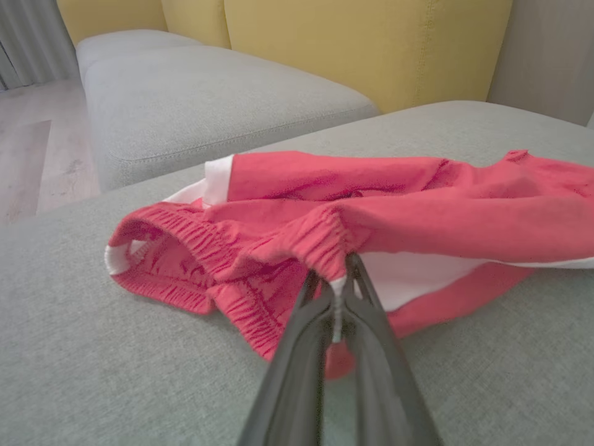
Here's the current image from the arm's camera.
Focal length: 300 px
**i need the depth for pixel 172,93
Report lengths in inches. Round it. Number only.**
26

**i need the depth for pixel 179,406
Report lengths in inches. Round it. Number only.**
5

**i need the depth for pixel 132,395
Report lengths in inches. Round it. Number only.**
6

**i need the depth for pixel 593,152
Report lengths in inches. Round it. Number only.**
13

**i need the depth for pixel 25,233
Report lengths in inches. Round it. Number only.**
11

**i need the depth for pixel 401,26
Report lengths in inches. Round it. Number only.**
24

